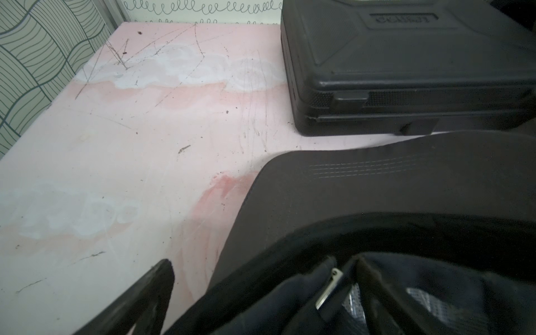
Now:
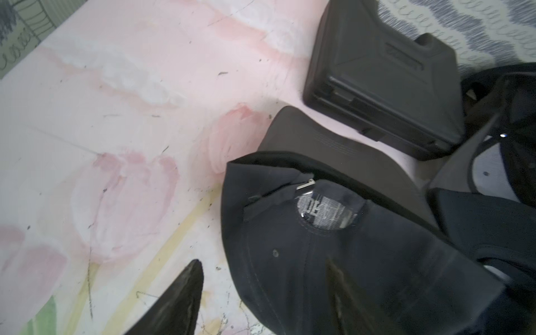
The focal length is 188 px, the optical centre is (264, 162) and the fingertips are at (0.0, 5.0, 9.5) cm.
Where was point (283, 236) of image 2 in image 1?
out of view
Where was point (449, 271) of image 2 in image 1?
out of view
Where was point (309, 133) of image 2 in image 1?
[324, 173]
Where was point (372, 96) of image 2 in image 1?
[393, 77]
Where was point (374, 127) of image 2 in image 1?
[416, 117]
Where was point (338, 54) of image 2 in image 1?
[316, 53]
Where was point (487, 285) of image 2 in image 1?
out of view
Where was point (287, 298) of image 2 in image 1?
out of view
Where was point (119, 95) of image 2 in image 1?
[43, 248]
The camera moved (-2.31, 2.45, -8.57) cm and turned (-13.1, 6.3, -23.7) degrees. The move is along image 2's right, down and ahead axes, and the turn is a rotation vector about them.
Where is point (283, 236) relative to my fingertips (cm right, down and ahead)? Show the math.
In image 1: out of view, so can't triangulate
Depth ~ 20.2 cm
Right of the camera ~ 2.1 cm
Down from the camera ~ 7.4 cm
Offset = (right, down, depth) - fingertips = (2.1, 7.4, 20.2) - (0.0, 5.0, 9.5) = (2.1, 2.4, 10.7) cm
Would closing now pinch that exact spot? no
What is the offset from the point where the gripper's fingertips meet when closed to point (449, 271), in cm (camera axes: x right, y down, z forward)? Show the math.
In image 1: out of view, so can't triangulate
Depth ~ 13.2 cm
Right of the camera ~ 13.0 cm
Down from the camera ~ 7.2 cm
Offset = (right, down, depth) - fingertips = (13.0, 7.2, 13.2) - (0.0, 5.0, 9.5) = (13.0, 2.2, 3.7) cm
Would closing now pinch that exact spot? no
